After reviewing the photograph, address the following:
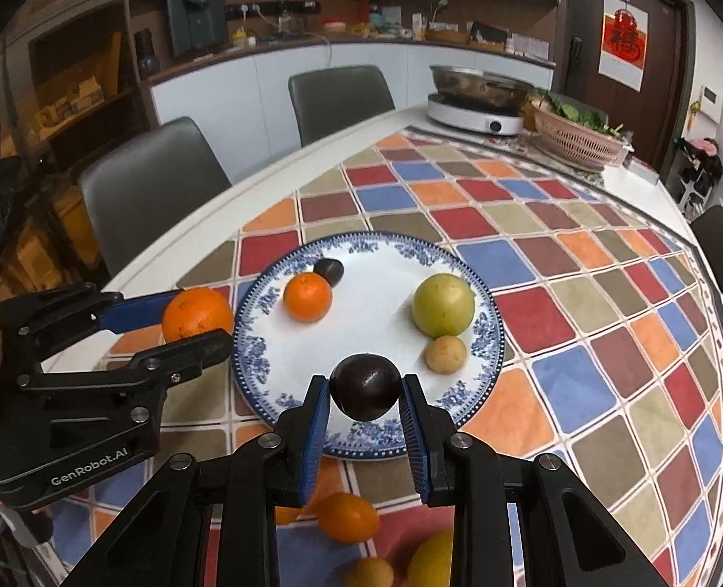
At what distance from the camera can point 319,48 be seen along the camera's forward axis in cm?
95.5

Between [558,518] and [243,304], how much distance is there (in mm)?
259

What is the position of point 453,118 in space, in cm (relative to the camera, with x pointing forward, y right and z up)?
(58.8, 20.9, 40.4)

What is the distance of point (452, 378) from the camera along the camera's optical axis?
20.5 cm

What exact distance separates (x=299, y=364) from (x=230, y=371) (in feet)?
0.196

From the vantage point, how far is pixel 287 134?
3.523 feet

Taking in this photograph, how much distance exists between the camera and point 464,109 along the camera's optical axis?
1.842 feet

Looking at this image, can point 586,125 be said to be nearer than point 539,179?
No

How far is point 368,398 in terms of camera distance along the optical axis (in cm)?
10.5

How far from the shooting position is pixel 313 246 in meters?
0.302

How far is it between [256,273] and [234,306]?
4.6cm

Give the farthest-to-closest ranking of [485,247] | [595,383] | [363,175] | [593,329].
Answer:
[363,175]
[485,247]
[593,329]
[595,383]

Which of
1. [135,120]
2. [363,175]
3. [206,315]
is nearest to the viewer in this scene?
[206,315]

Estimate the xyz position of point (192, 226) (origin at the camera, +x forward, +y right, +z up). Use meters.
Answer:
(0.381, -0.244, 0.099)

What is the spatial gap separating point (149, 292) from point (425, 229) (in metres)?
0.333

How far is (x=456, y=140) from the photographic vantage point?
56.8 centimetres

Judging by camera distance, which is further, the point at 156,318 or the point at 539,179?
the point at 539,179

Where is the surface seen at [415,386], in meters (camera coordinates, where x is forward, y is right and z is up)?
(0.108, 0.020, -0.035)

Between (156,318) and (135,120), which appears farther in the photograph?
(135,120)

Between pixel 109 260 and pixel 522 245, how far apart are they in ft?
2.828

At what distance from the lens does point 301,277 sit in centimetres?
24.0

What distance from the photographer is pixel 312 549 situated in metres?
0.133

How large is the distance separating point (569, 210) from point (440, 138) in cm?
32.3
